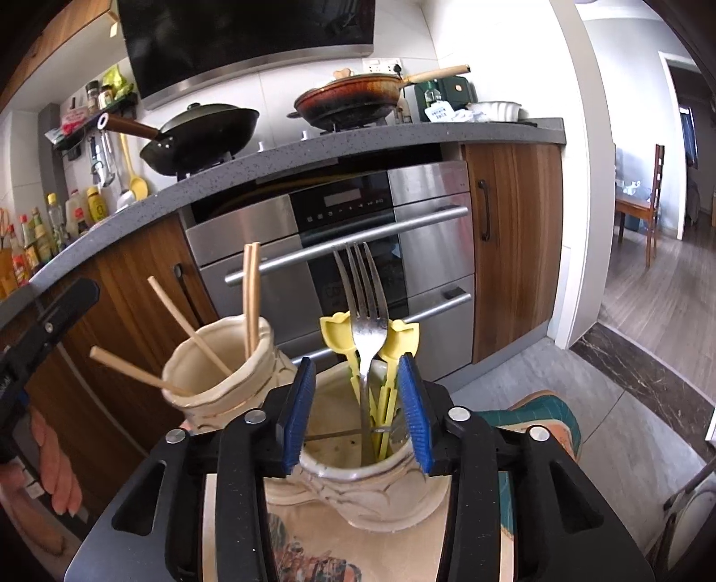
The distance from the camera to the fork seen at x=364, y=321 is 0.156 m.
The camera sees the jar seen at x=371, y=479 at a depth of 0.108 m.
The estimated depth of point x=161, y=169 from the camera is 0.540 m.
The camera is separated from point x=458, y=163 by 0.531 m.
